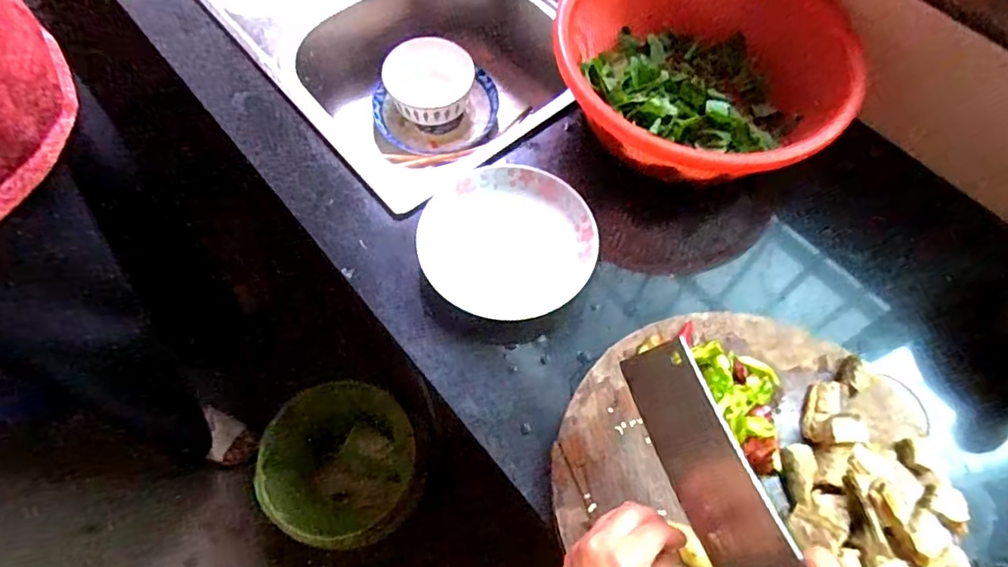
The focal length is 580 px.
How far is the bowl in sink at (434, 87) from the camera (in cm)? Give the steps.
Endpoints: (381, 80), (475, 80)
True size ≈ 13.8 cm
Size in pixels = 475 - 381 = 94 px
Depth = focal length · true size / size in pixels = 580 · 13.8 / 94 = 85.1 cm
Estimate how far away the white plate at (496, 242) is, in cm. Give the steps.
Endpoints: (415, 242), (599, 242)
True size ≈ 18.6 cm
Size in pixels = 599 - 415 = 184 px
Depth = focal length · true size / size in pixels = 580 · 18.6 / 184 = 58.6 cm
